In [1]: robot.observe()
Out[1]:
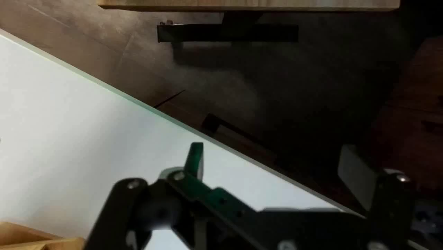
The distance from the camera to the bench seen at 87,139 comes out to forty-two centimetres.
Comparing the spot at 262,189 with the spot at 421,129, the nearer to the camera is the spot at 262,189.
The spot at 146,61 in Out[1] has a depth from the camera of one hundred twenty-four centimetres.
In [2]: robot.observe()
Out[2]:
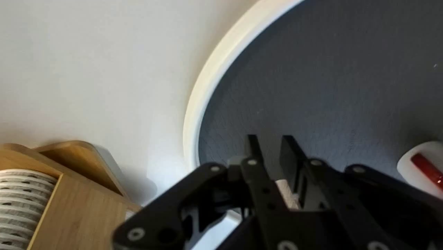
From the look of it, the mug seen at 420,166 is thirty-six centimetres from the camera.
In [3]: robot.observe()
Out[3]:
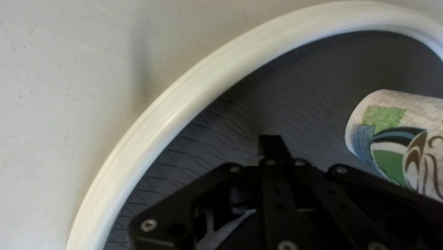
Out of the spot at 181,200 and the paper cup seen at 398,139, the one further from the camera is the paper cup seen at 398,139.
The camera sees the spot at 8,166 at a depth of fourteen centimetres.
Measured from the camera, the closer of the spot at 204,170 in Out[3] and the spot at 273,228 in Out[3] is the spot at 273,228 in Out[3].
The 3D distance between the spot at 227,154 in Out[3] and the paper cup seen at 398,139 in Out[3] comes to eleven centimetres.
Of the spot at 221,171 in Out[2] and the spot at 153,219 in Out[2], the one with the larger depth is the spot at 221,171 in Out[2].
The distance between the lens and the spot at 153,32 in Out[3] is fourteen centimetres.
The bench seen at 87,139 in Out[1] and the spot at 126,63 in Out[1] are ninety-one centimetres apart.
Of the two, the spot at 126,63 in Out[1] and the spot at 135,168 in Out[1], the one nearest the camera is the spot at 135,168 in Out[1].
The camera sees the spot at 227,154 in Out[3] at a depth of seventeen centimetres.
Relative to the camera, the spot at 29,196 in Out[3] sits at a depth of fifteen centimetres.
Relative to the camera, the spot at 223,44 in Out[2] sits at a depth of twenty-five centimetres.
